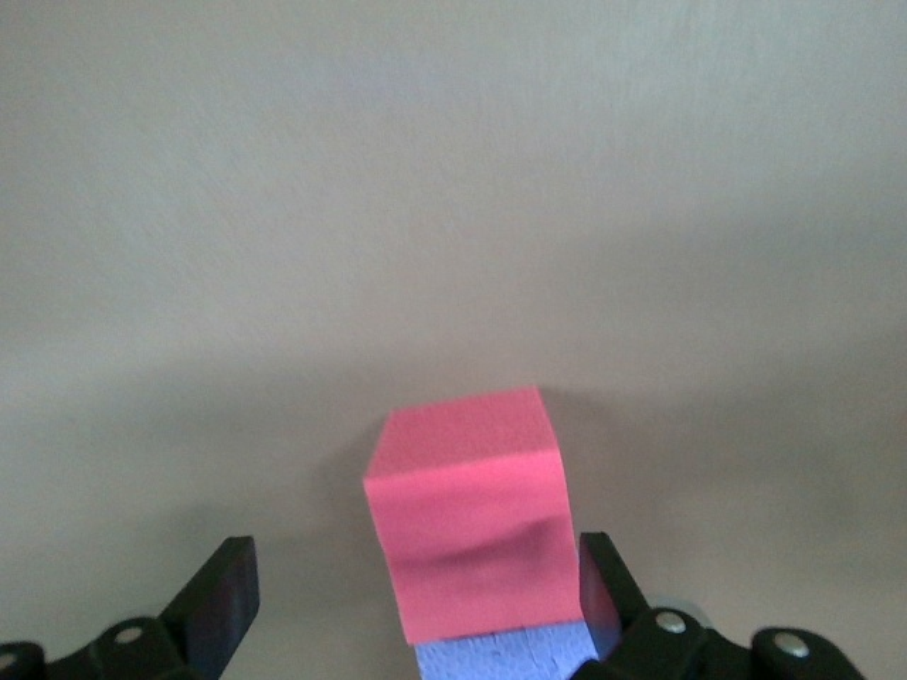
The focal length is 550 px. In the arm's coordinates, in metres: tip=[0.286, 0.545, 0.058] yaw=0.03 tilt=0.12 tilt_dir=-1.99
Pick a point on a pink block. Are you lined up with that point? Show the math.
Pink block: pixel (464, 478)
Where the gripper would land: (420, 541)
Offset right in the picture ≈ 0.013 m
Offset up in the picture ≈ 0.023 m
Picture right, in the arm's axes = (cos(yaw), sin(yaw)) = (cos(0.03), sin(0.03)) = (1.000, 0.030)
Picture up, in the arm's axes = (-sin(yaw), cos(yaw)) = (-0.030, 1.000)
Move = offset right × picture right + offset up × picture up = 0.013 × (1.000, 0.030) + 0.023 × (-0.030, 1.000) = (0.012, 0.023) m
Target = tip + move = (0.286, 0.545) + (0.012, 0.023) = (0.298, 0.568) m
Length of the move = √(0.012² + 0.023²) = 0.026 m
Lined up (within 0.02 m)? 0.026 ≥ 0.02, so no
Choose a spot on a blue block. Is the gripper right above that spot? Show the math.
Blue block: pixel (546, 652)
Where the gripper would land: (420, 541)
Offset right in the picture ≈ 0.039 m
Offset up in the picture ≈ -0.038 m
Picture right, in the arm's axes = (cos(yaw), sin(yaw)) = (cos(0.03), sin(0.03)) = (1.000, 0.030)
Picture up, in the arm's axes = (-sin(yaw), cos(yaw)) = (-0.030, 1.000)
Move = offset right × picture right + offset up × picture up = 0.039 × (1.000, 0.030) + (-0.038) × (-0.030, 1.000) = (0.040, -0.037) m
Target = tip + move = (0.286, 0.545) + (0.040, -0.037) = (0.326, 0.508) m
Length of the move = √(0.040² + (-0.037)²) = 0.054 m
Lined up (within 0.02 m)? 0.054 ≥ 0.02, so no
